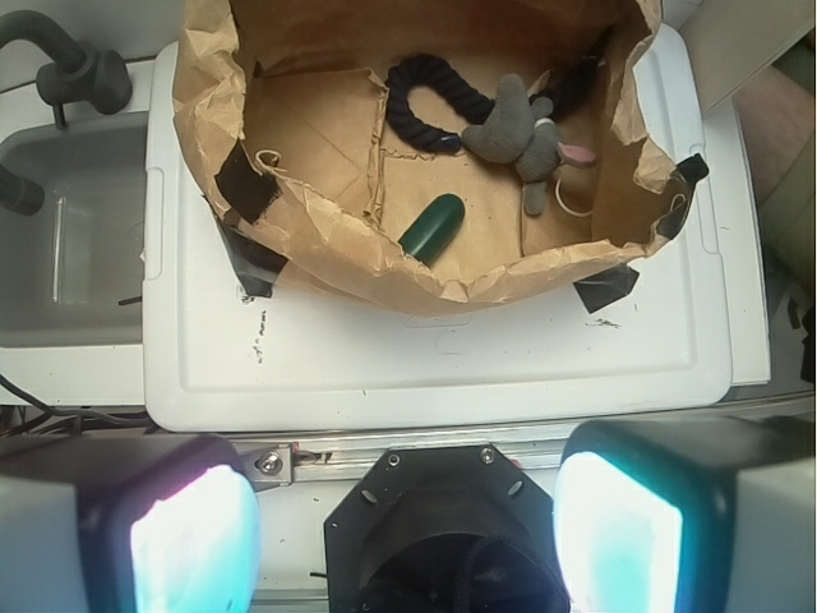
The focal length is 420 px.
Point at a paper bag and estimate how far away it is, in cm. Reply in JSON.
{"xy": [383, 275], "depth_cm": 16.4}
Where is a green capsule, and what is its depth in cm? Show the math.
Position in the image: (433, 229)
Endpoints: (420, 214), (451, 242)
Size in pixels = √((451 - 420)² + (242 - 214)²) = 42 px
True size ≈ 2.8 cm
Distance from the camera = focal length · true size / size in pixels = 420 · 2.8 / 42 = 28.0 cm
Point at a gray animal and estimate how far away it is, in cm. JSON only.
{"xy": [517, 134], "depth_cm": 25.8}
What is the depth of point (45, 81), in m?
0.290
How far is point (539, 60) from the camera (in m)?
0.288
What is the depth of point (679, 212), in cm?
15.6
